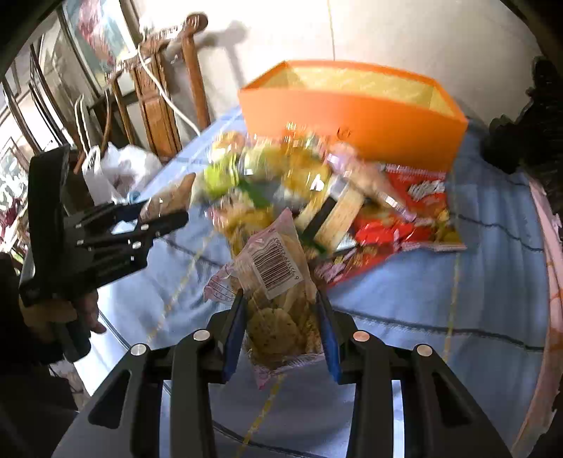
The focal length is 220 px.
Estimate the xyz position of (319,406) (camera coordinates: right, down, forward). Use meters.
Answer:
(0.033, 0.154, 0.155)

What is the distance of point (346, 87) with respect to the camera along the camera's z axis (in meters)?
0.370

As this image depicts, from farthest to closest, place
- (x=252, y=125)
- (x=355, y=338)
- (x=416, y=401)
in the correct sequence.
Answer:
1. (x=252, y=125)
2. (x=355, y=338)
3. (x=416, y=401)

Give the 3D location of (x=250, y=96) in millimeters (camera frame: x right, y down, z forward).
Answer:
(-48, -208, 262)

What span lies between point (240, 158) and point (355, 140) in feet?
0.565

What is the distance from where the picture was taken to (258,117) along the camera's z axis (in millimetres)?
294

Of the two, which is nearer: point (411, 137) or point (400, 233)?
point (400, 233)

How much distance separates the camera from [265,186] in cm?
30.0

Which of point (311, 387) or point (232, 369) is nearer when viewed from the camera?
point (232, 369)

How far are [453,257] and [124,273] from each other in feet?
1.086

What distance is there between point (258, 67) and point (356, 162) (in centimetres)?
49.9

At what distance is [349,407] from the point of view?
0.490 ft

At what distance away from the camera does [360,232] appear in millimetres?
206

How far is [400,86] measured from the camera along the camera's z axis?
0.314m

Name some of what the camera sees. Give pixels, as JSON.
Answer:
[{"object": "biscuit packet", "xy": [282, 299]}]

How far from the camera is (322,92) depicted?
0.743ft

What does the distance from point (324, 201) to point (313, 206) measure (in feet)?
0.042

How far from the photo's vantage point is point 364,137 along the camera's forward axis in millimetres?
263
